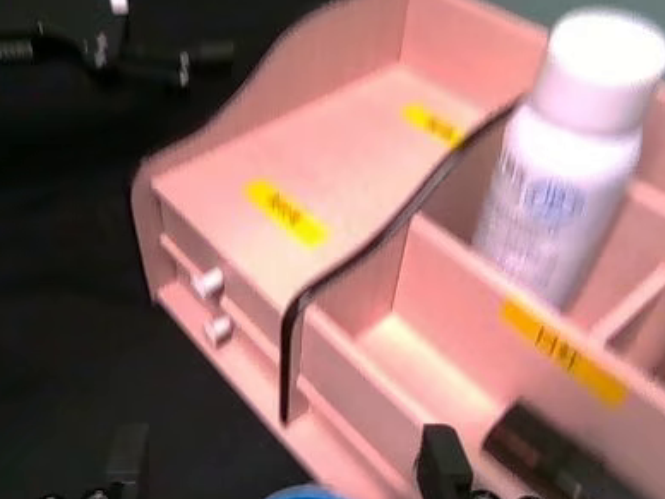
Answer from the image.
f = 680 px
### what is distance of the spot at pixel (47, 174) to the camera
44.2 centimetres

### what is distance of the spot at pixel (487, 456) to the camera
27.1 centimetres

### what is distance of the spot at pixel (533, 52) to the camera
33.2 centimetres

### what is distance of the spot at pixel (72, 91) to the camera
51.3 centimetres

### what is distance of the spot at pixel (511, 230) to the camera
25.2 centimetres

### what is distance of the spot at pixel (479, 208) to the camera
31.3 centimetres

